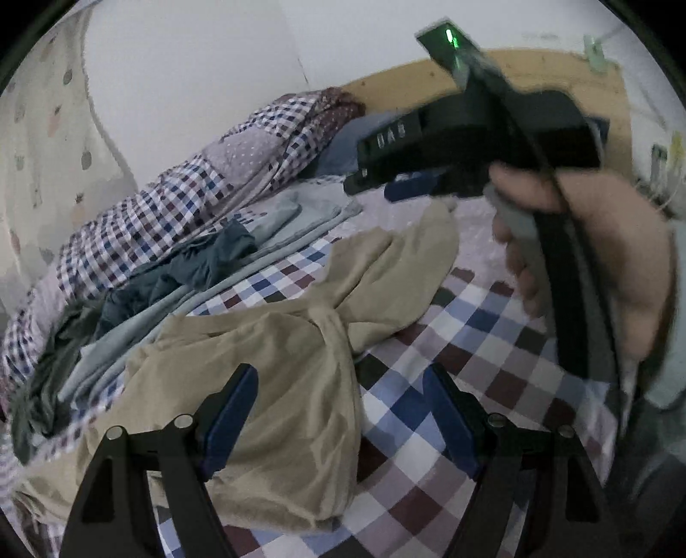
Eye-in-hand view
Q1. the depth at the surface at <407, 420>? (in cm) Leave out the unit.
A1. 15.8

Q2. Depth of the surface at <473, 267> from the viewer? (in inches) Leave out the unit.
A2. 10.0

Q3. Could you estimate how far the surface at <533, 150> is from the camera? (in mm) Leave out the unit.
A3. 72

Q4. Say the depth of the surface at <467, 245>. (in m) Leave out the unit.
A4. 0.287

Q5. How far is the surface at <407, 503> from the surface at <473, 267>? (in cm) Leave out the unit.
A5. 23.0

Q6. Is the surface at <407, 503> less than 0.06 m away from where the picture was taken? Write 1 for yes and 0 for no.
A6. 0

